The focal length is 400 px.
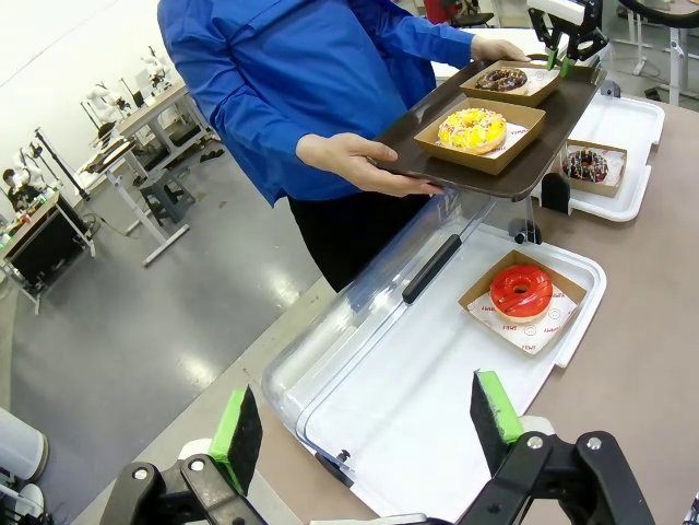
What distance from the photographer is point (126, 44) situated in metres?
4.081

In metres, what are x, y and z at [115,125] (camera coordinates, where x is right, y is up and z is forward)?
(-2.048, 1.242, 2.894)

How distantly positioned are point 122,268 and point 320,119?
306.8 centimetres

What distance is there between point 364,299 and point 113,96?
492.4cm

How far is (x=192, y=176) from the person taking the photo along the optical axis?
387.3 centimetres

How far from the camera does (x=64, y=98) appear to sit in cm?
386.2

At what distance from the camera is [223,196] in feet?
10.610

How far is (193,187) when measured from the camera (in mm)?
3657

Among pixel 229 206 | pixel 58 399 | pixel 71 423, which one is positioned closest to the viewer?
pixel 71 423

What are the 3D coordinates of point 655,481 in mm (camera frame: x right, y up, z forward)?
(358, -250, 306)

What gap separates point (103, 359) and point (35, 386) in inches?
36.86

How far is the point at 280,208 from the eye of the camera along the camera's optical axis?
2761 millimetres

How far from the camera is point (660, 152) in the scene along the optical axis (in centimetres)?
62.5

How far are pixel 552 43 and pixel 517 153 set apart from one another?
0.731ft

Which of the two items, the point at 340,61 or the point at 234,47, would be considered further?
the point at 340,61

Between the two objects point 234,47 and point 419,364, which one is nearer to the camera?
point 419,364

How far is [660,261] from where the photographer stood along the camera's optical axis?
0.486m

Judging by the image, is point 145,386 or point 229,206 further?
point 229,206

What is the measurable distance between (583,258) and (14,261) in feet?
16.176

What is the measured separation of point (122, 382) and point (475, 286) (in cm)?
230.4

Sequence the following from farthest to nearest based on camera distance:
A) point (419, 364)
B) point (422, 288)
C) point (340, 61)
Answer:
point (340, 61)
point (419, 364)
point (422, 288)

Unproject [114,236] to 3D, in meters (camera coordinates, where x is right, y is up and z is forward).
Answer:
(-2.475, 0.316, 3.661)

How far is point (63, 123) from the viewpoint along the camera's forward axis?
13.053 ft
